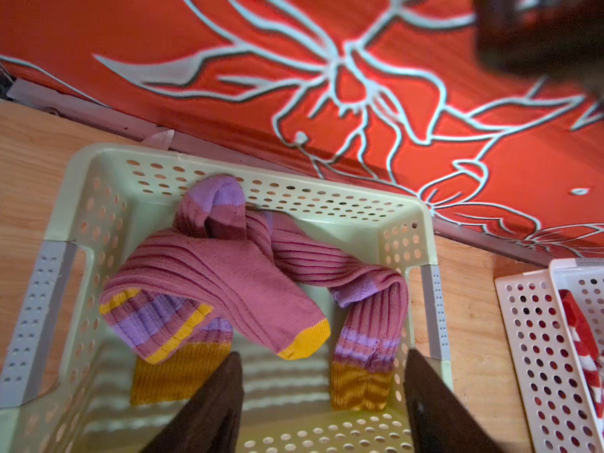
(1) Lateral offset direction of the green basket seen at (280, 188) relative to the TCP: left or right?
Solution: left
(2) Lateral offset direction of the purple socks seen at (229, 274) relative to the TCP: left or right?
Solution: left
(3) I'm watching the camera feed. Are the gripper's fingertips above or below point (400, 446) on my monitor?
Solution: above
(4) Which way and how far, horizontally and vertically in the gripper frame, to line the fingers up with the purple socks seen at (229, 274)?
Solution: left 7.1 centimeters, down 3.5 centimeters
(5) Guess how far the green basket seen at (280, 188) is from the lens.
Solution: 22.8 centimeters
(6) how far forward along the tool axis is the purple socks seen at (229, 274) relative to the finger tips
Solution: 9.3 centimeters
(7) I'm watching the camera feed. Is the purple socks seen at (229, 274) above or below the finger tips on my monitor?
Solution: above
